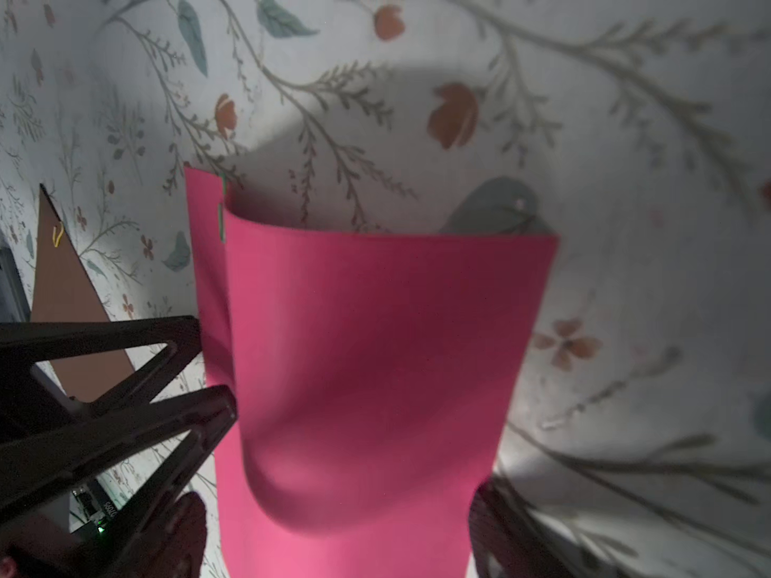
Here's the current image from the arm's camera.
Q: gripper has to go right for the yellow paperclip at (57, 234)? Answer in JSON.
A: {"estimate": false}
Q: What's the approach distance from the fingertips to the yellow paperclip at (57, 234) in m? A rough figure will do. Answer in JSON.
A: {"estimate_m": 0.18}
